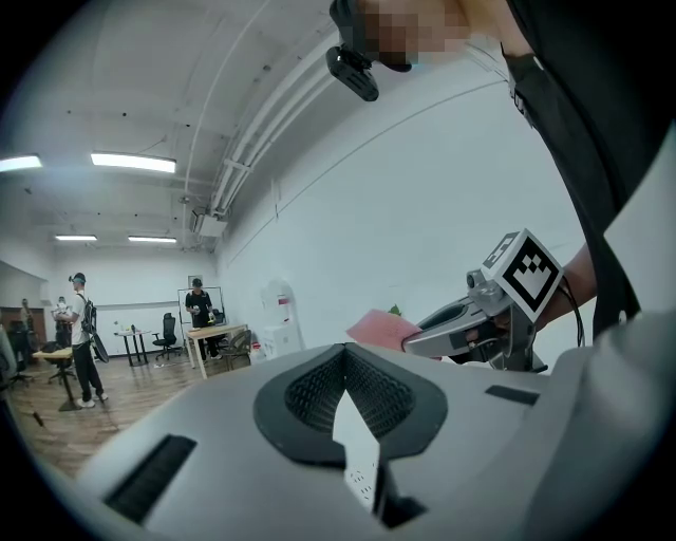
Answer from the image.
Taking 0.66 meters as the threshold, is the spot at (305,187) beyond it from the camera?

Yes.

What distance separates the spot at (264,311) from the camera in m?

1.56 meters.

farther from camera: the spot at (205,252) or the spot at (269,303)?

The spot at (205,252).

Estimate the distance that separates the spot at (305,187) and the spot at (202,254). Use m.

4.99 meters.

Which is nearest the camera out of the spot at (374,138) and the spot at (255,240)?

The spot at (374,138).

